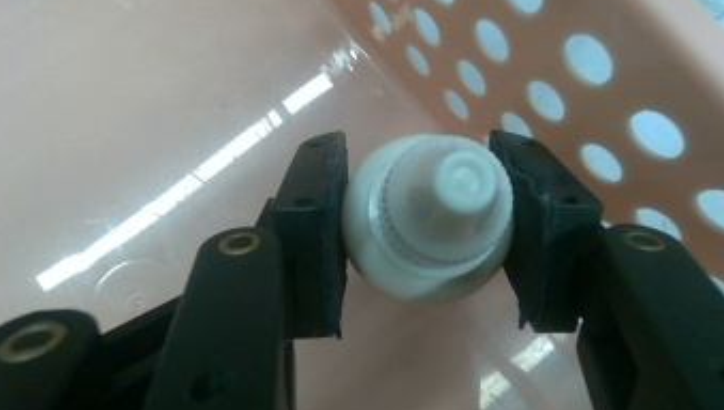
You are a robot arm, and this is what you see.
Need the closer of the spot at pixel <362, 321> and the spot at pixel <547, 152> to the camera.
The spot at pixel <547, 152>.
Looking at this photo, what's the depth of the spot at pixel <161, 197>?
5.3 inches.
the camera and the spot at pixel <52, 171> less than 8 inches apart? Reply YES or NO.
YES.
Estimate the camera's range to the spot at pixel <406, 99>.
5.3 inches.
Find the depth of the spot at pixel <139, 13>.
5.6 inches.
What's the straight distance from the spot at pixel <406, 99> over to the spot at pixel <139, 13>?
3.3 inches.
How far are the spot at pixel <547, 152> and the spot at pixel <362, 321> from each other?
2.7 inches.
